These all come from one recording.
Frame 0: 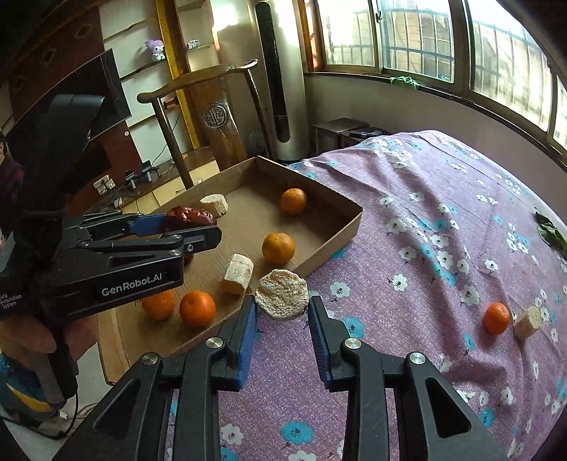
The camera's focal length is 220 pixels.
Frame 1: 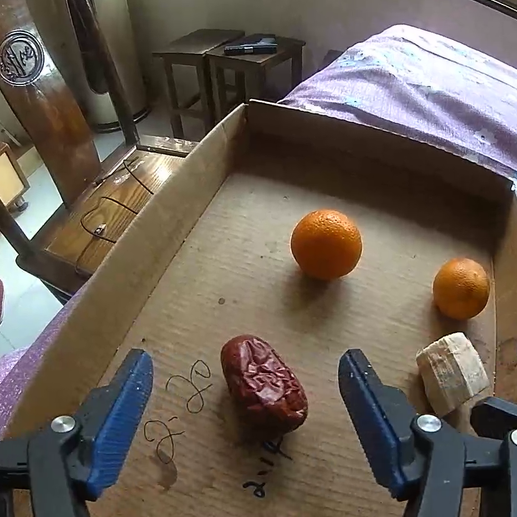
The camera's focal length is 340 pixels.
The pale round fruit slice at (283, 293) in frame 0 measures 2.9 centimetres across.
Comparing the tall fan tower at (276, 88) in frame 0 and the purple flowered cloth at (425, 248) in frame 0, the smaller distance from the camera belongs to the purple flowered cloth.
